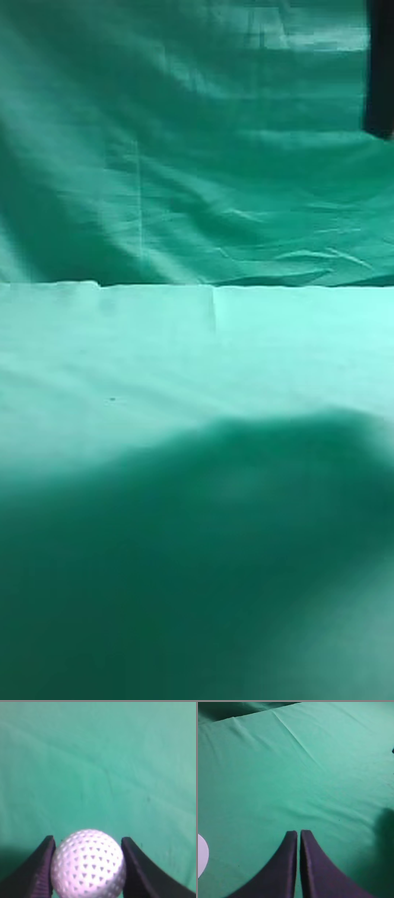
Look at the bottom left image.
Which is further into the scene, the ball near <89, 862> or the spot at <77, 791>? spot at <77, 791>
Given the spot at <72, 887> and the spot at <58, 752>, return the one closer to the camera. spot at <72, 887>
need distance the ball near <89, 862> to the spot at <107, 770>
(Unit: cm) 15.8
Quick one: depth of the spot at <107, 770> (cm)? 23.6
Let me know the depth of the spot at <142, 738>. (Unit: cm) 23.2
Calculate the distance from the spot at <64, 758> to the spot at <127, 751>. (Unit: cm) 7.5
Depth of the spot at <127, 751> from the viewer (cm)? 23.4
